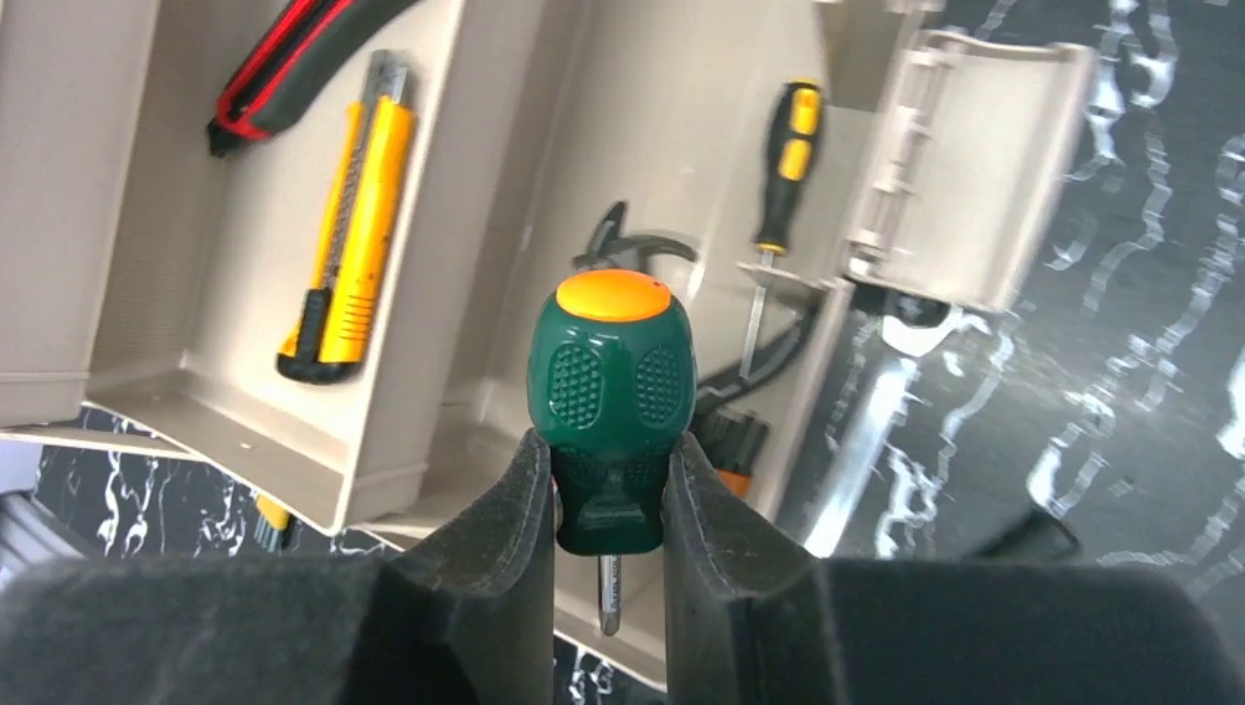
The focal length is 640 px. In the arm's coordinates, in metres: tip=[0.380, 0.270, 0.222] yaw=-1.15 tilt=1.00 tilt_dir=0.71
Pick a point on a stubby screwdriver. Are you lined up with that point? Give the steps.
Stubby screwdriver: pixel (612, 389)
Going straight down, the gripper lands at: (771, 416)
Error right in the image ≈ 0.014 m, ignoring height (the point only appears left of the landing spot because of the viewpoint)
Error up in the image ≈ 0.012 m
Image right, in the arm's axes = (cos(yaw), sin(yaw)) = (cos(-1.15), sin(-1.15)) = (0.408, -0.913)
Image up, in the arm's axes = (-sin(yaw), cos(yaw)) = (0.913, 0.408)
Move = error right · image right + error up · image up = 0.014 · (0.408, -0.913) + 0.012 · (0.913, 0.408) = (0.017, -0.008) m
Goal = tip + move = (0.380, 0.270) + (0.017, -0.008) = (0.397, 0.262) m
Length of the move = √(0.017² + (-0.008)²) = 0.019 m
Lined up (within 0.02 m)? 0.019 < 0.02, so yes
